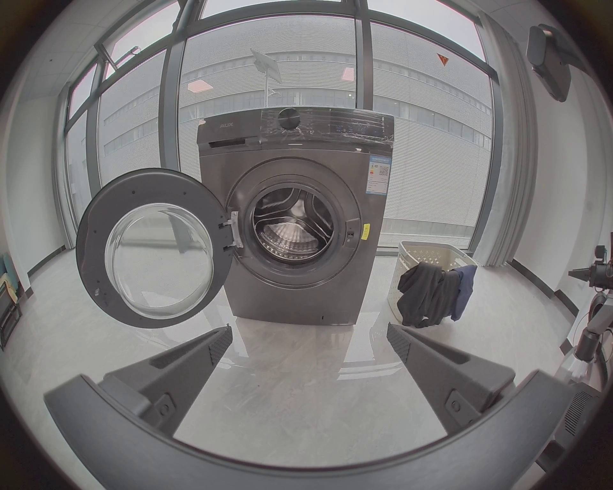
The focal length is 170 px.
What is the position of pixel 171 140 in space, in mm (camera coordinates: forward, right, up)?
(951, -1068, 831)

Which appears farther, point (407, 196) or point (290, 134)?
point (407, 196)

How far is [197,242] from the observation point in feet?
1.280

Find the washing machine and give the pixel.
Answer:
[293, 217]

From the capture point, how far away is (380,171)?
42.9cm

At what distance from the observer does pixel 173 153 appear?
1.015 meters

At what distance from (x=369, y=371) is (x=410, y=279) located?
0.403 meters

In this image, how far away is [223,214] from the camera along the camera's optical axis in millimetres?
466

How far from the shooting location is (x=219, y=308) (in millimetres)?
795

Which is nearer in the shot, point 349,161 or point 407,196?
point 349,161

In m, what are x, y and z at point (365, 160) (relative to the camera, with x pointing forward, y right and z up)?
(0.418, 0.167, 0.237)

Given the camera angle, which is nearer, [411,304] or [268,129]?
[268,129]

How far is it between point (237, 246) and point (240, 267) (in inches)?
3.56

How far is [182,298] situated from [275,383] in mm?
435

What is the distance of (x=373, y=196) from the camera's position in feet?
1.521

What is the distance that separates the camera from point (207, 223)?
17.03 inches

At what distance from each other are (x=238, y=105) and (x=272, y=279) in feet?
4.120

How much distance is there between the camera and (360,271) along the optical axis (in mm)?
580
